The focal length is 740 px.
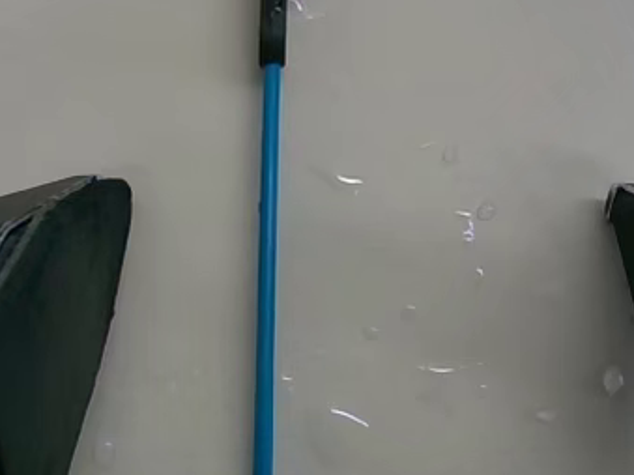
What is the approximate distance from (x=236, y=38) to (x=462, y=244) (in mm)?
44

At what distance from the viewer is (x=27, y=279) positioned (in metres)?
0.070

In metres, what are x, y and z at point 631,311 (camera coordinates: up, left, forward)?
(-0.010, -0.043, 0.100)

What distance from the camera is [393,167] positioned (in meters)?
0.104

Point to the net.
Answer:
[266,178]

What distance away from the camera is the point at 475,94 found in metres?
0.107

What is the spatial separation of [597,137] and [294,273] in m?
0.049

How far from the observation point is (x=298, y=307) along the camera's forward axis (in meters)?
0.098

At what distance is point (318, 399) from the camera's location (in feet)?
0.313

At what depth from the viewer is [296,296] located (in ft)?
0.323

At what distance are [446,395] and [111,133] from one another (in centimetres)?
5.8

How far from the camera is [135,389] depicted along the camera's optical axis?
0.095m

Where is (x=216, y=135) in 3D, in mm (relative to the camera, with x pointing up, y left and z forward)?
(14, 14, 103)

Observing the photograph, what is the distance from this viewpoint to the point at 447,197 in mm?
103

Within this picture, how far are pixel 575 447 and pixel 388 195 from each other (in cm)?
4.1
